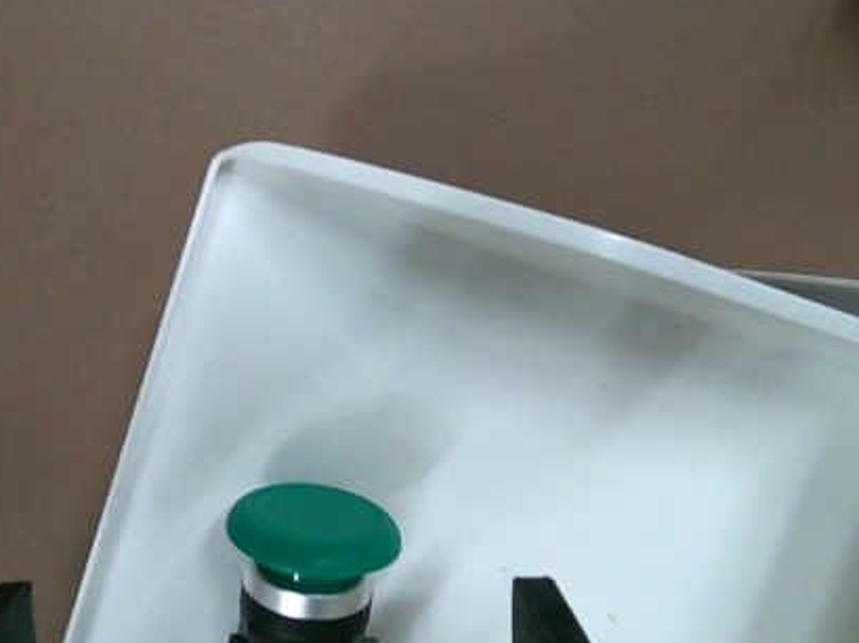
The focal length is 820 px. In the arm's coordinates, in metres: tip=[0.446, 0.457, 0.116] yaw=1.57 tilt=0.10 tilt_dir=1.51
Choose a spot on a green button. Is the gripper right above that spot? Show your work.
Green button: pixel (305, 597)
Where the gripper would land: (272, 588)
Offset right in the image ~ 0.007 m
Offset up in the image ~ -0.001 m
Image right, in the arm's axes = (cos(yaw), sin(yaw)) = (cos(1.57), sin(1.57)) = (0.001, 1.000)
Image up, in the arm's axes = (-sin(yaw), cos(yaw)) = (-1.000, 0.001)
Move = offset right * image right + offset up * image up = 0.007 * (0.001, 1.000) + (-0.001) * (-1.000, 0.001) = (0.001, 0.007) m
Goal = tip + move = (0.446, 0.457) + (0.001, 0.007) = (0.447, 0.464) m
Length of the move = sqrt(0.001**2 + 0.007**2) = 0.007 m
Lined up (within 0.02 m)? 0.007 < 0.02, so yes
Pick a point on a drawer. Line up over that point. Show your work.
Drawer: pixel (345, 335)
Where the gripper would land: (272, 588)
Offset right in the image ~ 0.020 m
Offset up in the image ~ 0.047 m
Image right, in the arm's axes = (cos(yaw), sin(yaw)) = (cos(1.57), sin(1.57)) = (0.001, 1.000)
Image up, in the arm's axes = (-sin(yaw), cos(yaw)) = (-1.000, 0.001)
Move = offset right * image right + offset up * image up = 0.020 * (0.001, 1.000) + 0.047 * (-1.000, 0.001) = (-0.047, 0.020) m
Goal = tip + move = (0.446, 0.457) + (-0.047, 0.020) = (0.399, 0.477) m
Length of the move = sqrt((-0.047)**2 + 0.020**2) = 0.051 m
Lined up before the move (within 0.02 m)? 0.051 >= 0.02, so no
